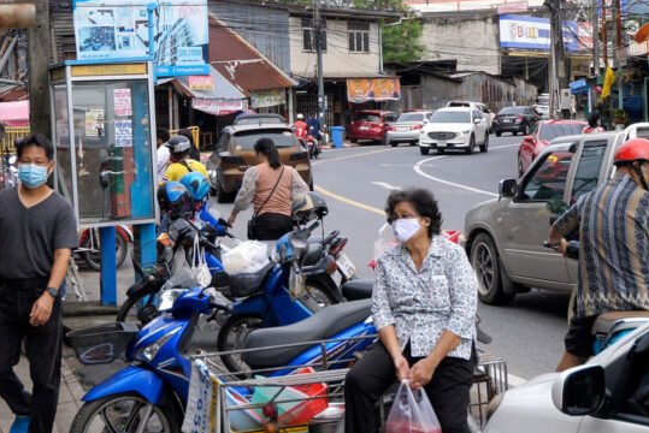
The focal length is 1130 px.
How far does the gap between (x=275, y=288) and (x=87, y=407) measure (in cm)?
304

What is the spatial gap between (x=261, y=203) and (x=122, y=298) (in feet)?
9.45

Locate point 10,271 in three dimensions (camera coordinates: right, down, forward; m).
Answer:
(-1.76, 0.31, 6.27)

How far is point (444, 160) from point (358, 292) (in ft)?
107

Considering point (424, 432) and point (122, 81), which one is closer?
point (424, 432)

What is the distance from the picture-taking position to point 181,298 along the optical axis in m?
6.65

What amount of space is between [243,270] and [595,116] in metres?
19.0

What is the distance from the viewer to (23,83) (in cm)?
2245

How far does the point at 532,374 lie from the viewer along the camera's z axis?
8.92m

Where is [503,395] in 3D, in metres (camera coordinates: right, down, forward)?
(0.74, 0.74, 4.91)

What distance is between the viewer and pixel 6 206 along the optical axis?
6.34 meters

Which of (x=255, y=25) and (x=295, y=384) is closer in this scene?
(x=295, y=384)

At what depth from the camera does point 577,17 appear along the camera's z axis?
169 ft

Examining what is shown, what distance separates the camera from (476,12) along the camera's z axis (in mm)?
79424

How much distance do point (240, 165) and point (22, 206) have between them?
18.3 meters

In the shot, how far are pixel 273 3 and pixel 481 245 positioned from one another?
44.7 meters

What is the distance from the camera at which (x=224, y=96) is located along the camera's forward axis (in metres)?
46.5

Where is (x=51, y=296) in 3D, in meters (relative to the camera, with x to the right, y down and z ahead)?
(-1.51, 0.45, 6.21)

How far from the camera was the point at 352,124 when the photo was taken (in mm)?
61448

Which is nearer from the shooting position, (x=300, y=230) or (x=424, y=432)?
(x=424, y=432)

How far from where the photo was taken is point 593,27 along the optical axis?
4114 centimetres

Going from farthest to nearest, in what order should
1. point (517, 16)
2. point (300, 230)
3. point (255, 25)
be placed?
point (517, 16)
point (255, 25)
point (300, 230)

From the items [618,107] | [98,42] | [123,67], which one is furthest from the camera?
[618,107]
